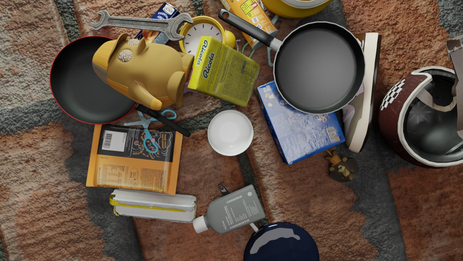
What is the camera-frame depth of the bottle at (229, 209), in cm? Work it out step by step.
Opposite edges: (195, 231), (261, 204)
True size parallel to the image plane ≈ 17.7 cm
Size in pixels = √((261 − 195)² + (231 − 204)²) = 71 px
Focal length ≈ 330 px
Depth = focal length × true size / size in pixels = 330 × 17.7 / 71 = 82.3 cm
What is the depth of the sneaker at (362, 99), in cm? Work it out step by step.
Opposite edges: (368, 32), (353, 152)
True size parallel to the image plane ≈ 29.8 cm
Size in pixels = √((368 − 353)² + (152 − 32)²) = 121 px
Depth = focal length × true size / size in pixels = 330 × 29.8 / 121 = 81.3 cm
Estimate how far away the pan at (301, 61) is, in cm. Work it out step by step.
Opposite edges: (220, 18), (353, 34)
True size parallel to the image plane ≈ 30.3 cm
Size in pixels = √((353 − 220)² + (34 − 18)²) = 134 px
Depth = focal length × true size / size in pixels = 330 × 30.3 / 134 = 74.6 cm
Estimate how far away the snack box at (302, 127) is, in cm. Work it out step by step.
Opposite edges: (271, 81), (304, 159)
True size parallel to the image plane ≈ 21.0 cm
Size in pixels = √((304 − 271)² + (159 − 81)²) = 85 px
Depth = focal length × true size / size in pixels = 330 × 21.0 / 85 = 81.5 cm
